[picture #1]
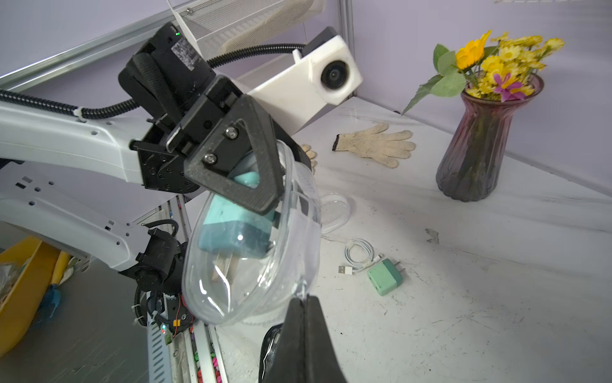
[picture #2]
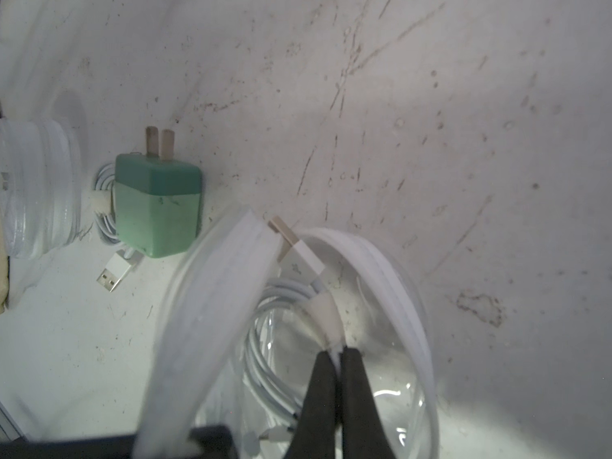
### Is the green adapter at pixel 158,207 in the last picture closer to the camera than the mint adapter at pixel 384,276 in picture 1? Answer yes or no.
Yes.

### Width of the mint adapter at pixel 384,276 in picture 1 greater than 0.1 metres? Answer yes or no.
No.

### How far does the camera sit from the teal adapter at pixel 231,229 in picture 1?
About 0.117 metres.

